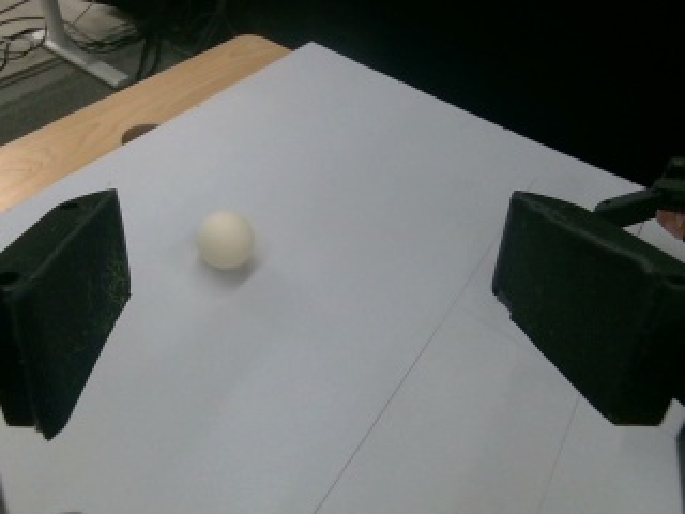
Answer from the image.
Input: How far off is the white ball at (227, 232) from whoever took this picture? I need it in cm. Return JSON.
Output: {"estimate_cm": 30.5}
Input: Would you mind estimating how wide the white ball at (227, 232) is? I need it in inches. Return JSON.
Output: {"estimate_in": 1.5}
